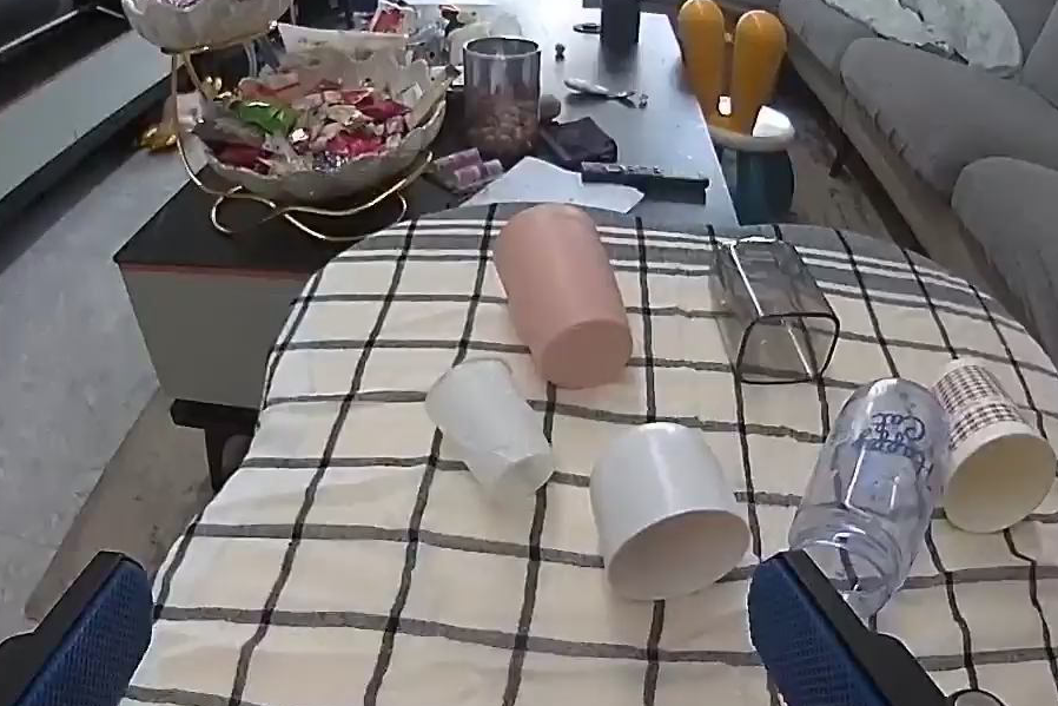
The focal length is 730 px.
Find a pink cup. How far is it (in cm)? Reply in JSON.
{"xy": [553, 262], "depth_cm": 43.7}
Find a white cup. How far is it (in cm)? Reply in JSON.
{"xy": [670, 528], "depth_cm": 29.2}
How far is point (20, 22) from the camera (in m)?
1.80
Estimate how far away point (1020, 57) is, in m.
1.42
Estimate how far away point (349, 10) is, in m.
3.13
